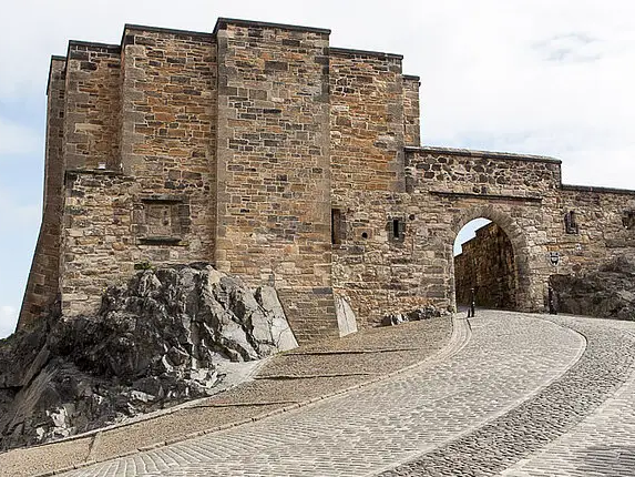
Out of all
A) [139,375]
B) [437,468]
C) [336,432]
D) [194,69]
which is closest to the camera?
[437,468]

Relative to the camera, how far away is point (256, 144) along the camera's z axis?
748 inches

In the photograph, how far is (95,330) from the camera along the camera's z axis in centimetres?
1674

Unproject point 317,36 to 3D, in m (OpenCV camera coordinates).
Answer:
(0.00, -4.92, 19.76)

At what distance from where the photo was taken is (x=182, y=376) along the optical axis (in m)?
15.6

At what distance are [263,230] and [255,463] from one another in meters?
10.6

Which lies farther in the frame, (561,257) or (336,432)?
(561,257)

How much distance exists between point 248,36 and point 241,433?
11.3 meters

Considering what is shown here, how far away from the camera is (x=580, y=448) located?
26.2ft

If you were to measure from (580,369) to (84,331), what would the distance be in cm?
989

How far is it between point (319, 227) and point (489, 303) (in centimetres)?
734

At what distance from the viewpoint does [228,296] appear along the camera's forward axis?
17.4 meters

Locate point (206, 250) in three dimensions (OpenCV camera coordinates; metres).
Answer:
(-2.54, 0.27, 18.54)

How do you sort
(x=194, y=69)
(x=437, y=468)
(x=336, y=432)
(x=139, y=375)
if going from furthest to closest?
(x=194, y=69)
(x=139, y=375)
(x=336, y=432)
(x=437, y=468)

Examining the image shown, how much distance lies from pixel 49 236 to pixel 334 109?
7675 millimetres

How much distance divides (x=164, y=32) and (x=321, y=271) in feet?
22.0

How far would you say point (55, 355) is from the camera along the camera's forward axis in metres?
16.7

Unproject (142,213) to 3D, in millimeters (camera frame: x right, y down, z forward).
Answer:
(-3953, -563, 18203)

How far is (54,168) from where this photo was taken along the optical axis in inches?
786

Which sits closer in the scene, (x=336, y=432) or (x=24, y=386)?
(x=336, y=432)

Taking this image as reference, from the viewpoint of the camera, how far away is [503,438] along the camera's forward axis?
857cm

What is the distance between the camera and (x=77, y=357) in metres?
16.5

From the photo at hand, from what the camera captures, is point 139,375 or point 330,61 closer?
point 139,375
